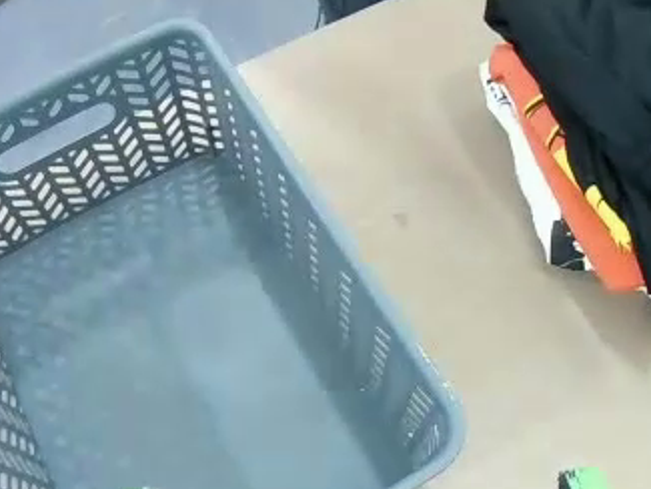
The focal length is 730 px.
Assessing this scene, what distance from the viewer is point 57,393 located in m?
0.45

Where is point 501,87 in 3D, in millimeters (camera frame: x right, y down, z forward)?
(123, -111, 491)

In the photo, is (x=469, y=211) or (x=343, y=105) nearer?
(x=469, y=211)

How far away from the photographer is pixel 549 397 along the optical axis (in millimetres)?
431

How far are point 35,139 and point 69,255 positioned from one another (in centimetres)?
9.3

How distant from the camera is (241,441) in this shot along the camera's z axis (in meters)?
0.43

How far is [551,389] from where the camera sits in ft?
1.42

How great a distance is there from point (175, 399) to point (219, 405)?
29 millimetres

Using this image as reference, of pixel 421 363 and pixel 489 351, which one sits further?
pixel 489 351

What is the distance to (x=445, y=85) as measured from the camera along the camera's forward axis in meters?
0.55

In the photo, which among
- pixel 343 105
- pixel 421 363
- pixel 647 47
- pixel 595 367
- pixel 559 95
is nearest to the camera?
pixel 421 363

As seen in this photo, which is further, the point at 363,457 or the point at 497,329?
the point at 497,329

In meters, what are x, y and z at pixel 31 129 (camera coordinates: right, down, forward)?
(-0.182, -0.072, 0.419)

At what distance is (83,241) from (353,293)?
0.758 feet

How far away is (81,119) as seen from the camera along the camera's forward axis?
0.44 metres

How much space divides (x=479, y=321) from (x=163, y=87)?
0.25 m

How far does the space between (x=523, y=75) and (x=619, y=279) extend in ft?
0.48

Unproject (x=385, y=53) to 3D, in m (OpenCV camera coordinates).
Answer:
(0.047, -0.154, 0.567)

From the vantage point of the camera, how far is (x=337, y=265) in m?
0.37

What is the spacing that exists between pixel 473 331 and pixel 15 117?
0.32 meters

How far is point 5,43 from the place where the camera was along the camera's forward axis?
1.82m

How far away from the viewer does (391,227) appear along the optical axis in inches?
19.39

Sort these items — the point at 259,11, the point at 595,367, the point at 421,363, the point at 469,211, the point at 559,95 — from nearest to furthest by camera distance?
the point at 421,363, the point at 559,95, the point at 595,367, the point at 469,211, the point at 259,11
